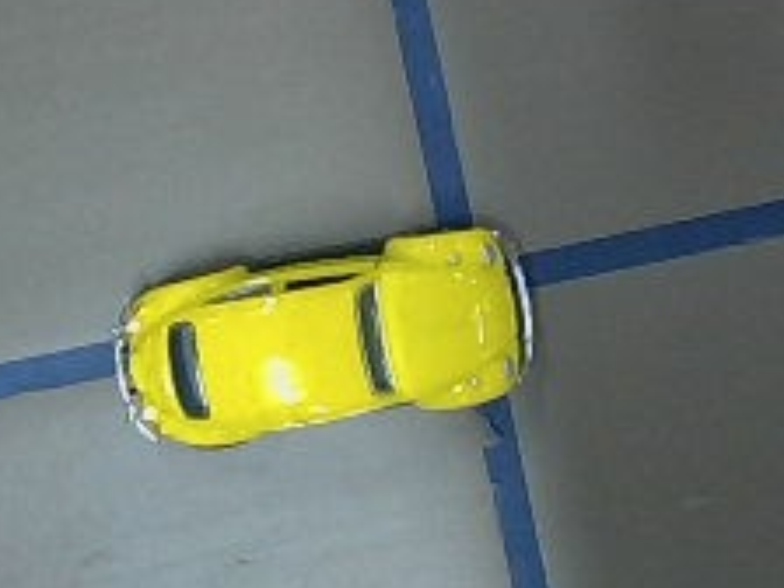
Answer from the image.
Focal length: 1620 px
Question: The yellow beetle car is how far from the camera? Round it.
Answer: Close to 0.42 m.

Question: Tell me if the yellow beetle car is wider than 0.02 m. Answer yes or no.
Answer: Yes.

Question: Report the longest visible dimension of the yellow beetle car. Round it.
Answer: Roughly 0.11 m.

